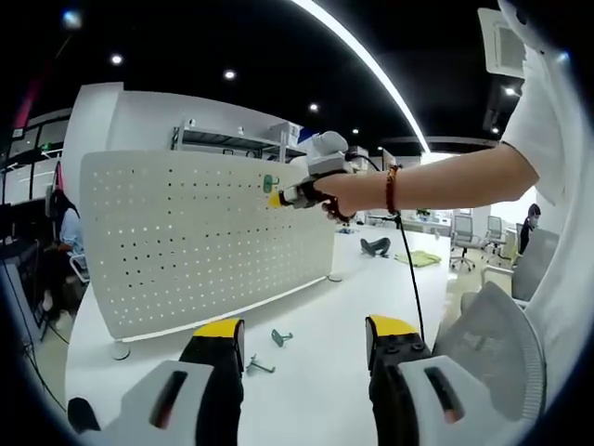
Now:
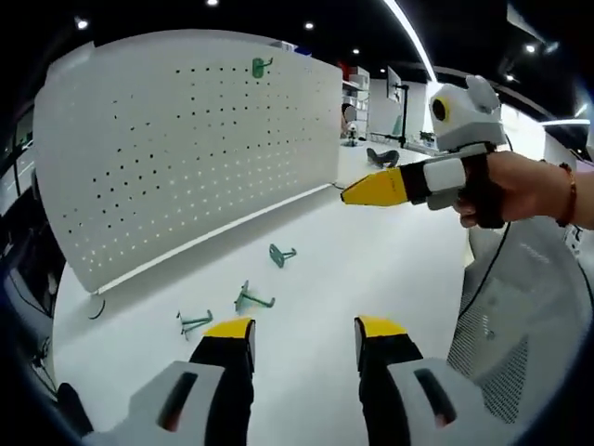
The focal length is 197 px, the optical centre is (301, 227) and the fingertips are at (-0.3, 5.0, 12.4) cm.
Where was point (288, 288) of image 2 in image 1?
[287, 362]
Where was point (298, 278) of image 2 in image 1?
[294, 355]
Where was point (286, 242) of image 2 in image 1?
[285, 328]
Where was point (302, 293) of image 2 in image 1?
[297, 366]
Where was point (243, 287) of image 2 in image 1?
[252, 358]
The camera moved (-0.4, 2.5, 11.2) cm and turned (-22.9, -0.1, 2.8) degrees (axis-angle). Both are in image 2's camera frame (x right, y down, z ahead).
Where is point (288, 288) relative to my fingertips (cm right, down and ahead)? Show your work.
Same point in image 1: (287, 362)
Lens distortion: too large to triangulate
Depth by eye ≈ 25.6 cm
Right of the camera ≈ -1.8 cm
Down from the camera ≈ 8.2 cm
Offset = (right, down, depth) - fingertips = (-1.8, 8.2, 25.6) - (-0.3, 5.0, 12.4) = (-1.5, 3.2, 13.2) cm
Would the fingertips close on that exact spot? no
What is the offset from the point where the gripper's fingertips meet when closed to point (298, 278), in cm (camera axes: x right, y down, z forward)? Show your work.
Same point in image 1: (294, 355)
Lens distortion: too large to triangulate
Depth by eye ≈ 27.2 cm
Right of the camera = (x - centre x) · depth / focal length = (298 - 301) · 27.2 / 197 = -0.4 cm
Down from the camera = (y - centre y) · depth / focal length = (278 - 227) · 27.2 / 197 = 7.0 cm
Offset = (right, down, depth) - fingertips = (-0.4, 7.0, 27.2) - (-0.3, 5.0, 12.4) = (-0.1, 2.0, 14.8) cm
Would the fingertips close on that exact spot? no
